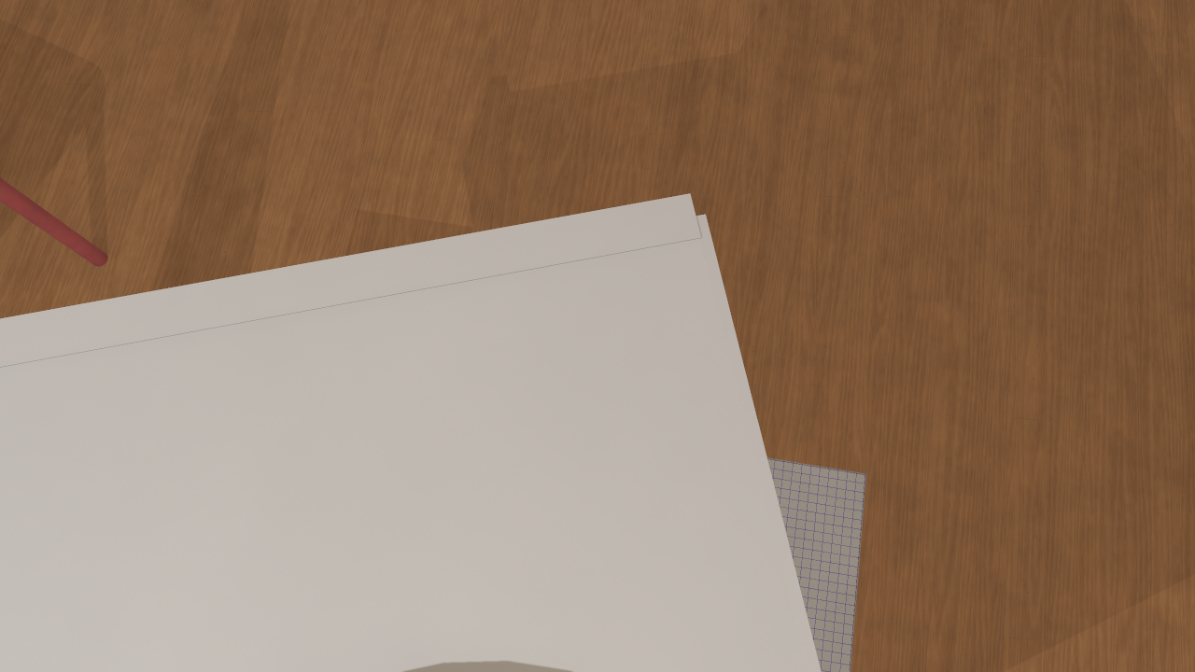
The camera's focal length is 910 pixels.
Tell me the distance between the camera and the surface at <280, 659>.
10.5 inches

Tell me the distance between the camera and the surface at <942, 458>.
59.6 inches

Tell me the distance between the camera and the surface at <152, 595>.
10.7 inches

Tell me the distance between the camera and the surface at <387, 555>.
10.8 inches

